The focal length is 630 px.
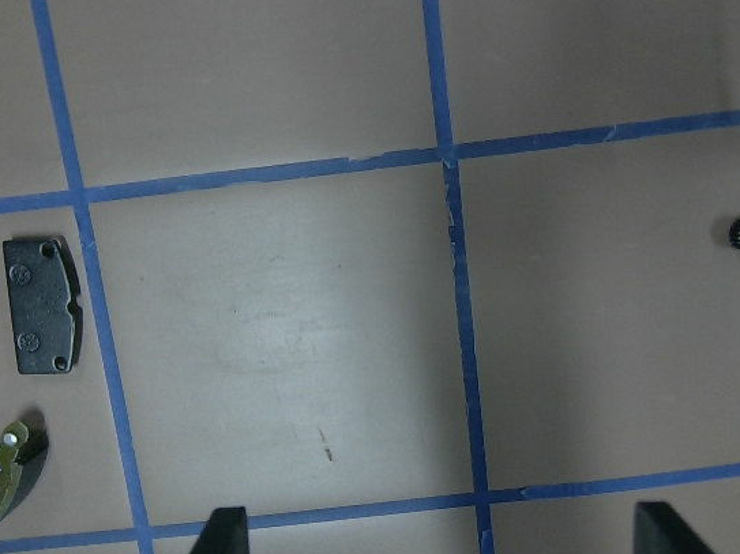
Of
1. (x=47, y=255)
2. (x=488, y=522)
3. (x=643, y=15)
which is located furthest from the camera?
(x=488, y=522)

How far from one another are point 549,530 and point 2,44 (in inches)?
19.01

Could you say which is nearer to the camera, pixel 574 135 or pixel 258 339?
pixel 574 135

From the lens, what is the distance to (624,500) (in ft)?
1.425

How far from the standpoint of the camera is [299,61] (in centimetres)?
39.7

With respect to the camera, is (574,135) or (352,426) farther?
(352,426)

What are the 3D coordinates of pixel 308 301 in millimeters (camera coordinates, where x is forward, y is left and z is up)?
(420, 41, -16)

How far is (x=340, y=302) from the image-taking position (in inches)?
16.51

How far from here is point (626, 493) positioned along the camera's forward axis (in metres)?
0.433

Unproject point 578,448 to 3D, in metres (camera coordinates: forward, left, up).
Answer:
(0.430, -0.144, -0.118)

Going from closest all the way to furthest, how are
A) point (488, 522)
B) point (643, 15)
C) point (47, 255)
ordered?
point (643, 15), point (47, 255), point (488, 522)

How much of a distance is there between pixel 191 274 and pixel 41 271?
94 millimetres

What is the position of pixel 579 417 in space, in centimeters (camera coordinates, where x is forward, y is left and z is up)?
(42.6, -14.3, -9.6)

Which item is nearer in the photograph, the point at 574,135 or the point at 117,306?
the point at 574,135

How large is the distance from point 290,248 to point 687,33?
0.924 feet

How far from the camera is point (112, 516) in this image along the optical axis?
1.467ft

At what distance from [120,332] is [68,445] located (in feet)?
0.297

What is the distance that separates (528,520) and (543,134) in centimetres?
26.5

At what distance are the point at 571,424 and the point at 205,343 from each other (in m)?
0.255

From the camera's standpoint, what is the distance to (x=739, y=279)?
0.409 meters

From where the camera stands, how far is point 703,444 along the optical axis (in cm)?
42.6

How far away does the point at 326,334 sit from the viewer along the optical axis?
42.3 cm

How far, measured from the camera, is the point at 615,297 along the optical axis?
0.413m
